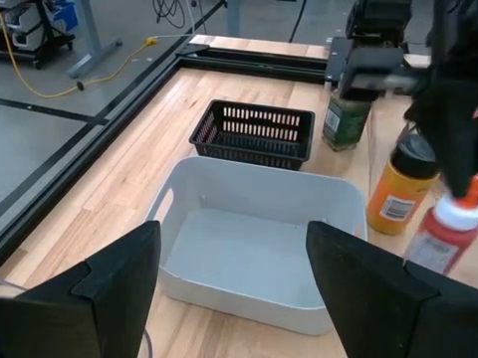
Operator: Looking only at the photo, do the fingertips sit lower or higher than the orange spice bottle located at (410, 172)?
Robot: lower
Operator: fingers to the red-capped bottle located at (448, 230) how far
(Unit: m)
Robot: 0.207 meters
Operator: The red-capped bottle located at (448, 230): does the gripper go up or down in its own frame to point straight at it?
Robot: down
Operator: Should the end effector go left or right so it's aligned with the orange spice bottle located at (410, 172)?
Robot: right
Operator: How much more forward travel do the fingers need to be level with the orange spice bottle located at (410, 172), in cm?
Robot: 19.8 centimeters
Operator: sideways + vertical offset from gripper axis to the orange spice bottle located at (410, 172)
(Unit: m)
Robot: 0.187 meters right; 0.042 meters down
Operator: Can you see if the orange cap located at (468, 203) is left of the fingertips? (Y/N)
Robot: N
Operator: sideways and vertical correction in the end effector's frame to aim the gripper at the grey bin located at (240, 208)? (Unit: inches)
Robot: 1.2 inches right; 4.3 inches down
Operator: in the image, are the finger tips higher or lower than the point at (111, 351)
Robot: higher
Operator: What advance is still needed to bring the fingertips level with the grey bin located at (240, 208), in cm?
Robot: 26.1 centimeters
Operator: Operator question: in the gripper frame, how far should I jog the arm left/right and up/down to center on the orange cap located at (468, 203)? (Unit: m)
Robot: 0.168 meters right; 0.033 meters down
